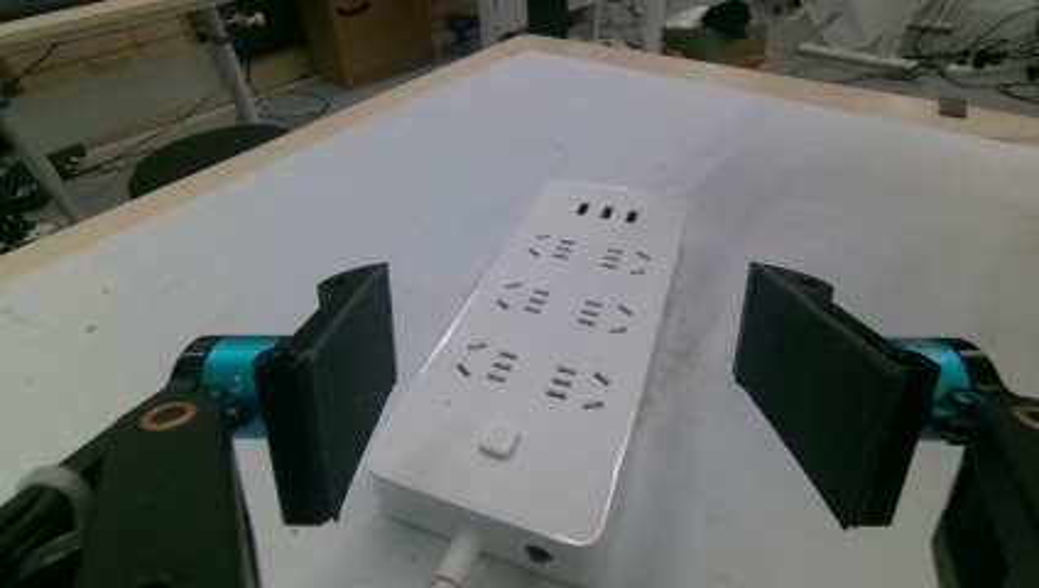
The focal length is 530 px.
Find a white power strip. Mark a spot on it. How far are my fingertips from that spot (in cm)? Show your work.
Where the fingertips would meet: pixel (565, 329), depth ≈ 11.4 cm
White power strip: pixel (498, 447), depth ≈ 18.5 cm
Forward = object depth - fingertip depth = 18.5 - 11.4 = 7.1 cm
Right of the fingertips ≈ -1.7 cm
Down from the fingertips ≈ 4.6 cm
Total distance = sqrt(forward^2 + right^2 + down^2) = sqrt(7.1^2 + (-1.7)^2 + 4.6^2) = 8.6 cm
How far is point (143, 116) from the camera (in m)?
1.502
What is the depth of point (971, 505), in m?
0.065
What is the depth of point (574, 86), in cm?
52.9
